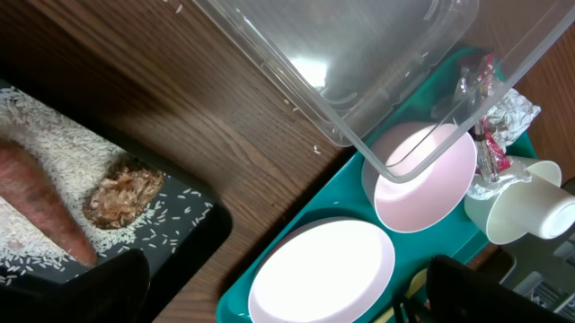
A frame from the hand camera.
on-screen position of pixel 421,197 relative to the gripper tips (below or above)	above
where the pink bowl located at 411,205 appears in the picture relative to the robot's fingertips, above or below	above
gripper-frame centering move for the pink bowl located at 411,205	right: 14.1 cm and down: 11.7 cm
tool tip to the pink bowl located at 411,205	27.6 cm
